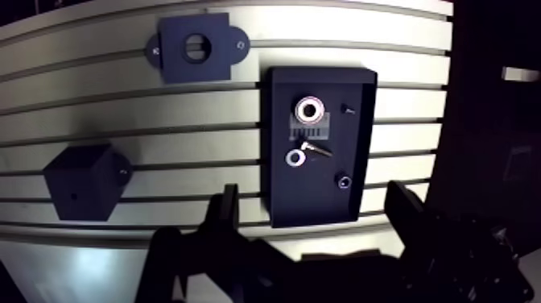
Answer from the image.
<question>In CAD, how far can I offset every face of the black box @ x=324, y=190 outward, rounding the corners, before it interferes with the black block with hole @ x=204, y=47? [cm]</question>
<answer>3cm</answer>
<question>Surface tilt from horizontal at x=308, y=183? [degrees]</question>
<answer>1 degree</answer>
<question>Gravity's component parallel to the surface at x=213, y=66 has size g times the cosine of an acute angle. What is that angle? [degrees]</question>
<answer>89 degrees</answer>
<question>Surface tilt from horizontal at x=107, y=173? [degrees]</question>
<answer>88 degrees</answer>
